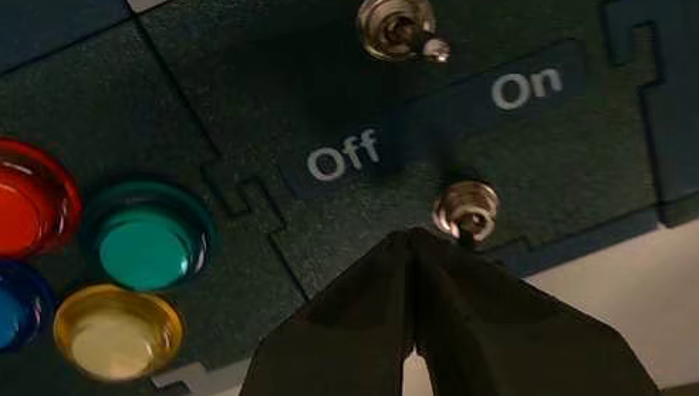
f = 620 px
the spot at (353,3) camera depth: 0.129 meters
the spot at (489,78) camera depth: 0.141 meters
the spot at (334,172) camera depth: 0.152 meters
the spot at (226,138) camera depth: 0.144 meters
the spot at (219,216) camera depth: 0.156 meters
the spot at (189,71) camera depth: 0.134 meters
